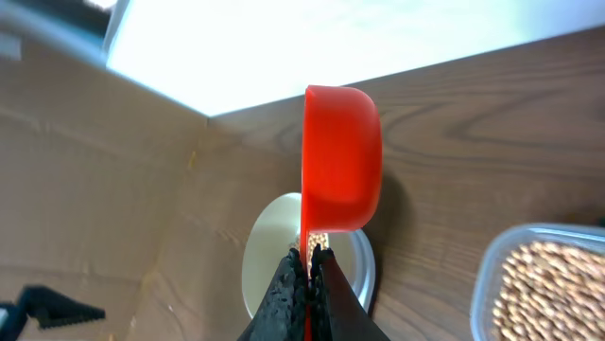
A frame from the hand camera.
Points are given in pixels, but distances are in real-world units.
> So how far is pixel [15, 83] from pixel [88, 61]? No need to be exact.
18 cm.
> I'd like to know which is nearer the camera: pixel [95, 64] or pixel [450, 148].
Pixel [450, 148].
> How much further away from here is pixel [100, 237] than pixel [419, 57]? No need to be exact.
51 cm.
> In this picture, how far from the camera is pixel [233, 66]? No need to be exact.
64 cm.
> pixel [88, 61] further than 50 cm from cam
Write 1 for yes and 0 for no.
1
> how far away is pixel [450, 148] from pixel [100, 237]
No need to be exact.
101 cm.
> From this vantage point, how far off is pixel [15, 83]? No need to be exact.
81 cm.
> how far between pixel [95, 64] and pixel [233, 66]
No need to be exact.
54 cm.
